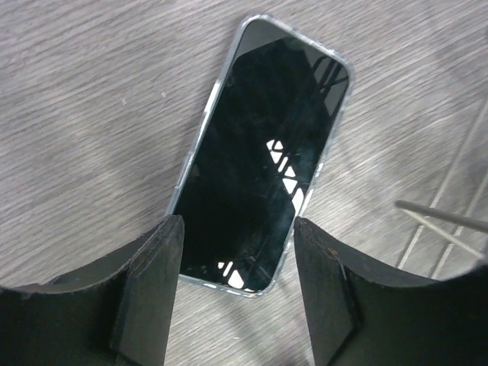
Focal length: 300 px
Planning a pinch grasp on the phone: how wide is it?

7 cm

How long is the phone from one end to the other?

15 cm

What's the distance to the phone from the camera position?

17 cm

